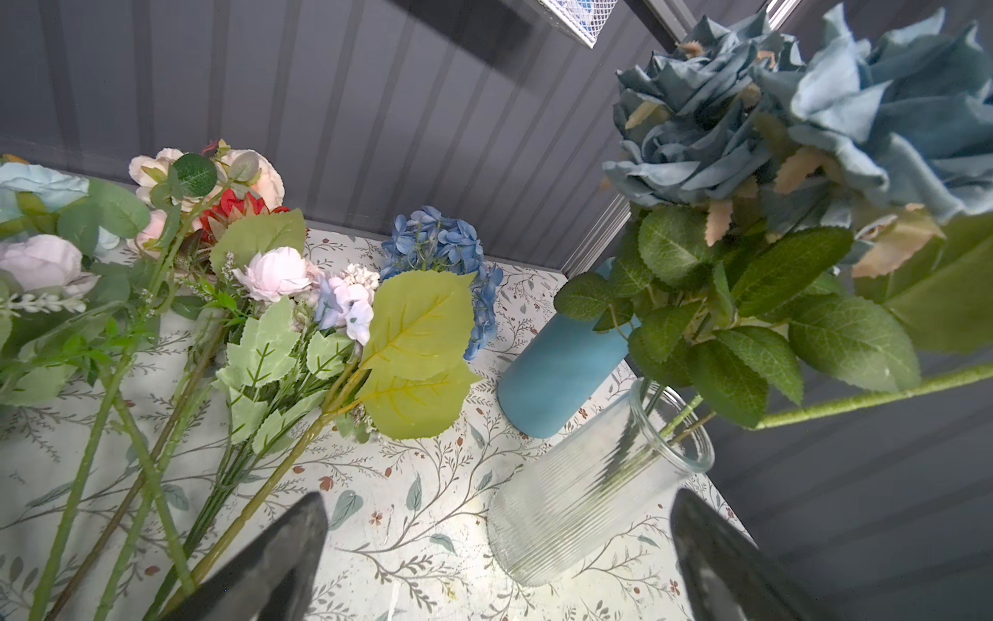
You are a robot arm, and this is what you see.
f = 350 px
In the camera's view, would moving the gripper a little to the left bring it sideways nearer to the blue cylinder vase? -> No.
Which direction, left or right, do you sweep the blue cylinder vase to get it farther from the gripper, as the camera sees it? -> Right.
